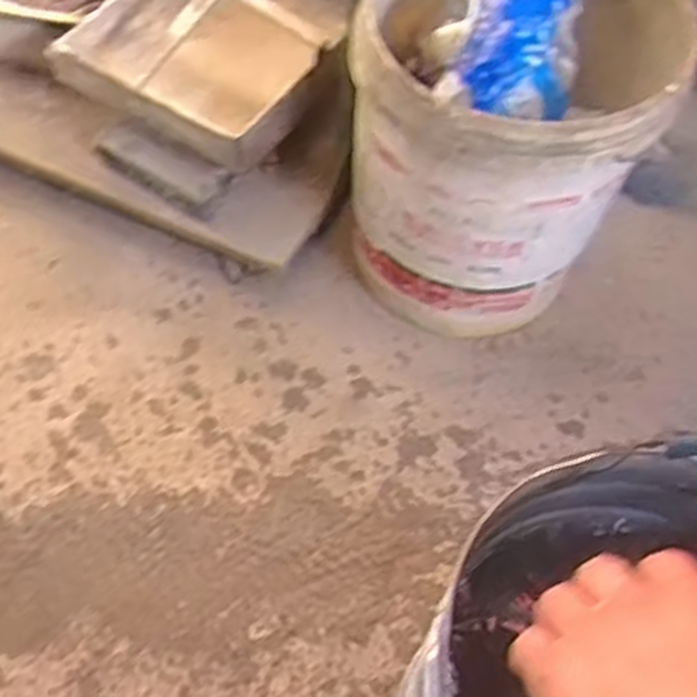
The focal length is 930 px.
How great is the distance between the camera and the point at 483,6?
0.816 m

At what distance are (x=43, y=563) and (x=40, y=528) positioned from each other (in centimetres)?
3.6

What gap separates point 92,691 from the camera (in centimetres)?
83.8

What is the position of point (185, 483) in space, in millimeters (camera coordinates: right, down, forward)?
(-168, 138, 951)

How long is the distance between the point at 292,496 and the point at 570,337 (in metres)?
0.374

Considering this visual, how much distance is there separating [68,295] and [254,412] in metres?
0.265

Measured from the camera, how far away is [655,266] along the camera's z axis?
112.1 cm

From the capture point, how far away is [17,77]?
1.118 metres

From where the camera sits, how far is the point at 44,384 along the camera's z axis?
0.993m

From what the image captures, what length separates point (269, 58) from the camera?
101.1 cm

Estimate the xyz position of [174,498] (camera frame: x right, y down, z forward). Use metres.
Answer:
(-0.177, 0.152, 0.940)

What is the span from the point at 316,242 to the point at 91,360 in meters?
0.318

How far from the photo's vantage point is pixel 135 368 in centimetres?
101.7

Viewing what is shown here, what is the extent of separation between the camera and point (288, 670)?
2.805ft

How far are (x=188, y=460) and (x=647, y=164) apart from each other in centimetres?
67.5

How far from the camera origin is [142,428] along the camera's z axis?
0.980 metres

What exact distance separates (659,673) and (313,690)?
56.8 cm

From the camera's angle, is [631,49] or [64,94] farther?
[64,94]

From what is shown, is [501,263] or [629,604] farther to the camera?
[501,263]

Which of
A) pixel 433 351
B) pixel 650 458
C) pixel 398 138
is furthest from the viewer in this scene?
pixel 433 351

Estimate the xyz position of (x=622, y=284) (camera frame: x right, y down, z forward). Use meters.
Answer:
(0.318, -0.074, 1.106)

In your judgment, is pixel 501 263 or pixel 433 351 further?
pixel 433 351

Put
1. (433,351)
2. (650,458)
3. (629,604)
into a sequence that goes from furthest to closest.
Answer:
(433,351) > (650,458) > (629,604)
